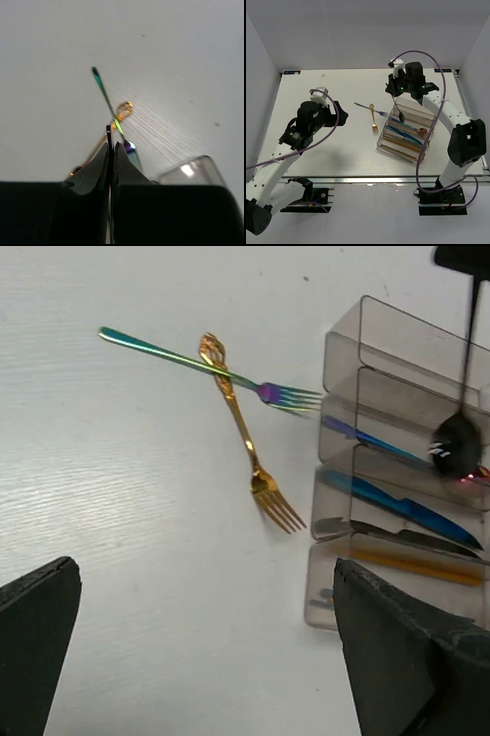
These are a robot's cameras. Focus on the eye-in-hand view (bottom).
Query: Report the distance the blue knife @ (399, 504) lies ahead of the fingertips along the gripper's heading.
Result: About 22.8 cm, forward only.
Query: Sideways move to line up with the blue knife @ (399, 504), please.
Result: Around 18.7 cm to the right.
